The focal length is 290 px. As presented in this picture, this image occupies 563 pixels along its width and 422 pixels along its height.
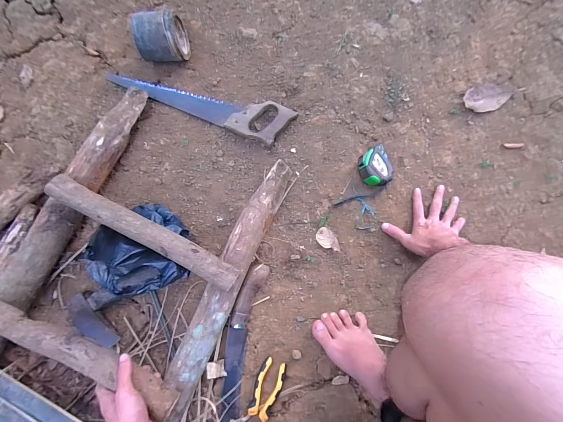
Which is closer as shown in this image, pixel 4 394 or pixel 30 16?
pixel 4 394

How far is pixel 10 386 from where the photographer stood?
1.639ft

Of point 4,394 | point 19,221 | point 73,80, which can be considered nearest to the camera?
point 4,394

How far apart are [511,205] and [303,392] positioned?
0.582m

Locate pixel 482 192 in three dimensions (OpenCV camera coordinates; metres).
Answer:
(0.433, -0.041, 0.630)

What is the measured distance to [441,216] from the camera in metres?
0.608

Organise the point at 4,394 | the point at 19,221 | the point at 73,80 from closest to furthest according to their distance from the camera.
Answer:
the point at 4,394 < the point at 19,221 < the point at 73,80

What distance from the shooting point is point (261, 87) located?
25.92 inches

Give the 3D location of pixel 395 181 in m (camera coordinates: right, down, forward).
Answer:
(0.252, -0.066, 0.642)

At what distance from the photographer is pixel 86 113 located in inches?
25.44

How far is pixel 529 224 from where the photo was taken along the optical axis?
0.616 m

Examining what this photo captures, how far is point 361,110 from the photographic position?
0.659 metres

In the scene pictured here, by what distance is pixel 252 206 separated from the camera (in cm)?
56.6

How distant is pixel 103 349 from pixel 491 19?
1.086 m

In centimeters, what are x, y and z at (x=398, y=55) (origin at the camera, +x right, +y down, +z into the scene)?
(27.2, -36.0, 67.6)

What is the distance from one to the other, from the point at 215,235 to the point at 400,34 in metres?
0.625

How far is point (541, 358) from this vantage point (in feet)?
0.372

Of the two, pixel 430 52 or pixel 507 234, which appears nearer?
pixel 507 234

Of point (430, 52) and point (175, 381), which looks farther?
point (430, 52)

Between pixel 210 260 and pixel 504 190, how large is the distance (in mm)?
628

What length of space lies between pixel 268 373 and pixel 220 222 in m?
0.319

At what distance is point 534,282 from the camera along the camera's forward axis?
13.0cm

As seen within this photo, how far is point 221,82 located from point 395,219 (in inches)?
19.23
